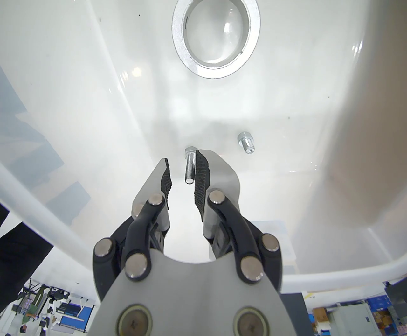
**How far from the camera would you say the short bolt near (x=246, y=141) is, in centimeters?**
Approximately 12.5 cm.

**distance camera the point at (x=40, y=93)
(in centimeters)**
About 11.9 cm.

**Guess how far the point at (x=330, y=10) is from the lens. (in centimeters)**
Around 8.0 cm.

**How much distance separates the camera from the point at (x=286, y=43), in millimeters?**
Approximately 93 mm.

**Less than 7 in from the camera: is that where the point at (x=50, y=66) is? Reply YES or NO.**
YES

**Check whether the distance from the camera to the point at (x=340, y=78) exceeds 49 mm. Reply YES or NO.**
YES

